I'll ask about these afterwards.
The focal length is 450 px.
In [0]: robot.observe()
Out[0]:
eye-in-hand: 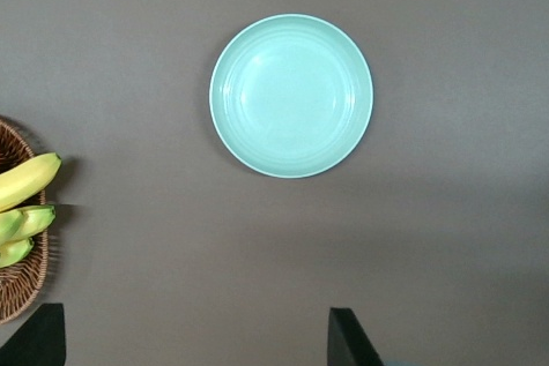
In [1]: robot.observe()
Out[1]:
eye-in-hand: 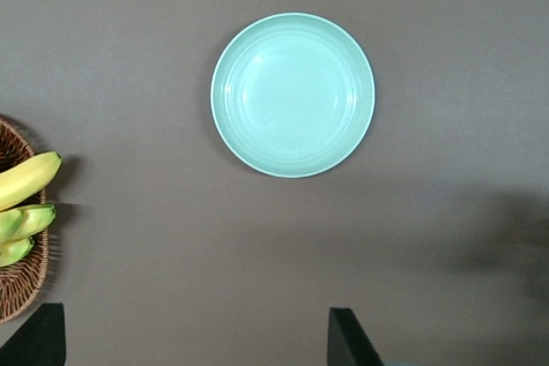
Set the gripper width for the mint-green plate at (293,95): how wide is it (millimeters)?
200

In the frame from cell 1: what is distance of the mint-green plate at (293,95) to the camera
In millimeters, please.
562

